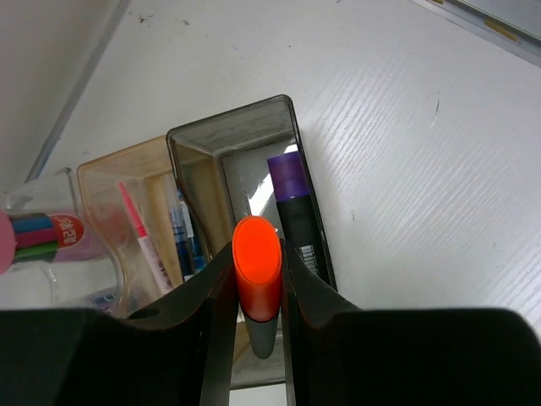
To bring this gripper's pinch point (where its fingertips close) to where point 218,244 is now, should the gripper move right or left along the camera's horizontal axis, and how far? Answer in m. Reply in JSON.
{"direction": "left", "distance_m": 0.033}

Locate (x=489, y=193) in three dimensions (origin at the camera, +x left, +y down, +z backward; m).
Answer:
(-0.141, -0.008, -0.215)

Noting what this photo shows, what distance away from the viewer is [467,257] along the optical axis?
220 mm

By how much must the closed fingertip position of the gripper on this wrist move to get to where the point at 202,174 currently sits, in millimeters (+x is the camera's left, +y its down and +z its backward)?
(45, -41, -92)

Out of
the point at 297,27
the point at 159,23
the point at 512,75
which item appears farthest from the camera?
the point at 159,23

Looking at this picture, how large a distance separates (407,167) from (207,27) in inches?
7.61

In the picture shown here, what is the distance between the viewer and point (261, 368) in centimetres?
20.0

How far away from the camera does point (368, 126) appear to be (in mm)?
236

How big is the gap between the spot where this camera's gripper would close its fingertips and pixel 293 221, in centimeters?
8.6

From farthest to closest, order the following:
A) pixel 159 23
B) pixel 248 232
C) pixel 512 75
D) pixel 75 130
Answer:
pixel 75 130
pixel 159 23
pixel 512 75
pixel 248 232

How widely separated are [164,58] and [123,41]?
48 millimetres

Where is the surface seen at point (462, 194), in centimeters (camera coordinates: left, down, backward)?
(-12.6, -0.8, -22.0)

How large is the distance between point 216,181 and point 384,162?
127 millimetres

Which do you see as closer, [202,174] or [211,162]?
[202,174]

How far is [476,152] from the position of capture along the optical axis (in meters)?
0.217

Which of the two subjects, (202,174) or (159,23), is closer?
(202,174)

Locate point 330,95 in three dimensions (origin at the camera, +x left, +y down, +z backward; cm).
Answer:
(-4.3, -8.0, -24.3)

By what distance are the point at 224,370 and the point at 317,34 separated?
236mm

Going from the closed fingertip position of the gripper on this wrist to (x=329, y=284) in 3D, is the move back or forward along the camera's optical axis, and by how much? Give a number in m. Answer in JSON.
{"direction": "forward", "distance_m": 0.083}

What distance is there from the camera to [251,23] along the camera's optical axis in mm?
260

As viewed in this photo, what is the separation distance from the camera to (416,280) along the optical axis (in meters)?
0.229

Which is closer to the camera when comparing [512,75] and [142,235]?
[512,75]

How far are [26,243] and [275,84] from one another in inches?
7.90

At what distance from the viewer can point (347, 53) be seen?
0.785 feet

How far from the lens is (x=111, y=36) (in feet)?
0.991

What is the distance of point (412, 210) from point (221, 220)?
0.462 feet

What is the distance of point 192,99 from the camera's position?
0.276m
